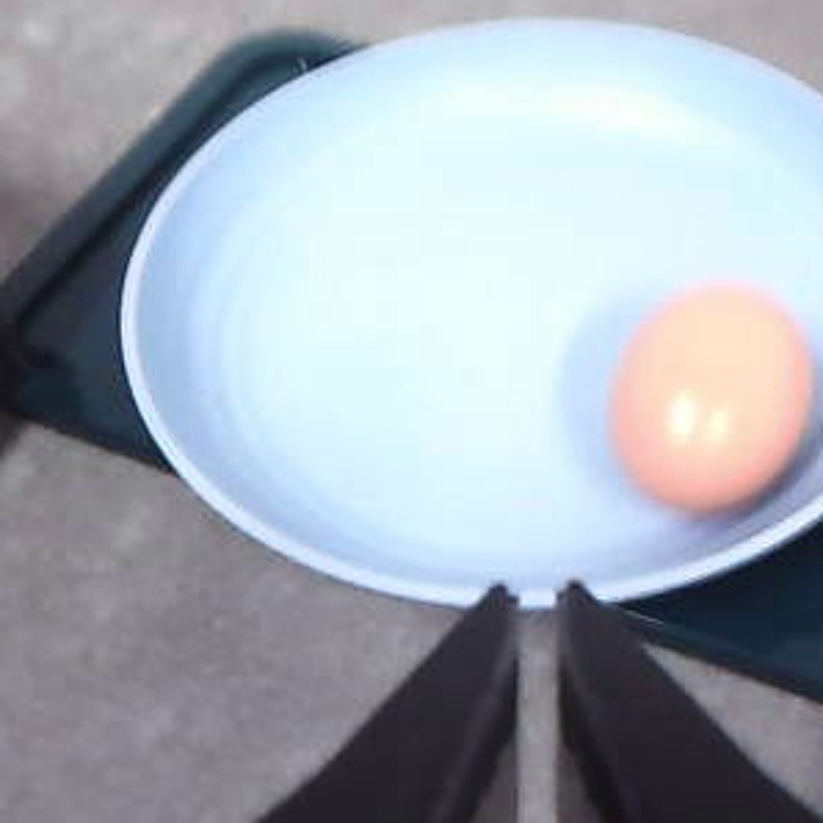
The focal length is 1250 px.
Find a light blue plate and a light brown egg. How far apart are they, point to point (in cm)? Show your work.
Light blue plate: pixel (388, 288), depth ≈ 33.5 cm
Light brown egg: pixel (713, 390), depth ≈ 26.4 cm
Difference in the image plane ≈ 8.1 cm
Depth difference = 33.5 - 26.4 = 7.1 cm
Distance = √(difference in the image plane² + depth difference²) = √(8.1² + 7.1²) = 10.8 cm
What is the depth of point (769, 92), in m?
0.349
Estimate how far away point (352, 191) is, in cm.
35.4
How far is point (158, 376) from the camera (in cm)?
29.2
